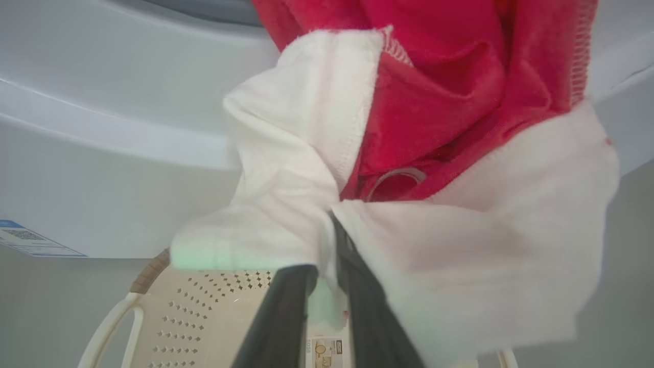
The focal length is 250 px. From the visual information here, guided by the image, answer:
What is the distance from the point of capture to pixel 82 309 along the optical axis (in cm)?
28.7

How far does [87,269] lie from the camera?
310 mm

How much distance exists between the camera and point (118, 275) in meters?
0.315

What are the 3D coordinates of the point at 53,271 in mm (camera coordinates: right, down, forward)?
(-347, 119, 301)

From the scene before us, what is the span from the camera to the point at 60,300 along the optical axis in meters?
0.287

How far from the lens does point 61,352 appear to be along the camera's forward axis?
10.30 inches

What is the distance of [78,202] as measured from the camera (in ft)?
0.621

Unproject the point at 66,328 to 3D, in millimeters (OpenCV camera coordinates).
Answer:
(-303, 177, 274)

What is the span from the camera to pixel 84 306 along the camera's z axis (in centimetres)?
28.9

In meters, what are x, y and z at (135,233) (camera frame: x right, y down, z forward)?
(-0.193, 0.056, 0.250)

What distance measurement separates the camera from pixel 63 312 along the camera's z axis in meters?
0.282

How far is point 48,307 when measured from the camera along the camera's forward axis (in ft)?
0.922
